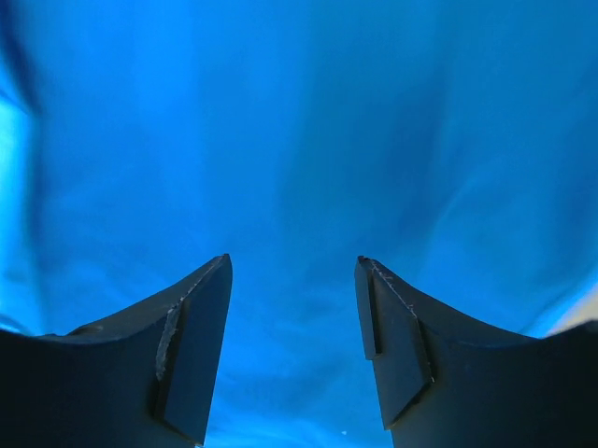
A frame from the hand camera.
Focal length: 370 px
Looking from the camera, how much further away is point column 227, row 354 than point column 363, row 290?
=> 104 millimetres.
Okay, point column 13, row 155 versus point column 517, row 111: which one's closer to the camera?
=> Point column 517, row 111.
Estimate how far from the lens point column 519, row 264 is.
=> 160 millimetres.
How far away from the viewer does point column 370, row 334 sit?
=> 130 millimetres.
